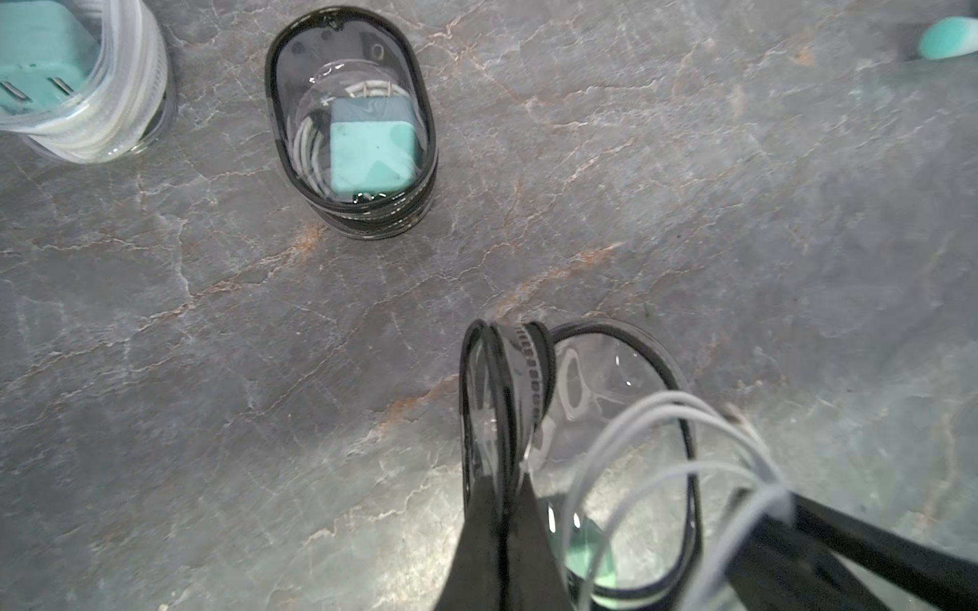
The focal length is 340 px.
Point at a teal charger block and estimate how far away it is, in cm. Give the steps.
Location: (375, 149)
Edges: (330, 160), (418, 157)
Apparent size = sqrt((418 - 330)**2 + (160 - 157)**2) = 88 px
Actual size ~ 4.3 cm
Depth = focal length * actual size / apparent size = 340 * 4.3 / 88 = 16.6 cm
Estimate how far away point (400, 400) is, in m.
0.19
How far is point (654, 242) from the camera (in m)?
0.22
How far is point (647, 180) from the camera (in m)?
0.23
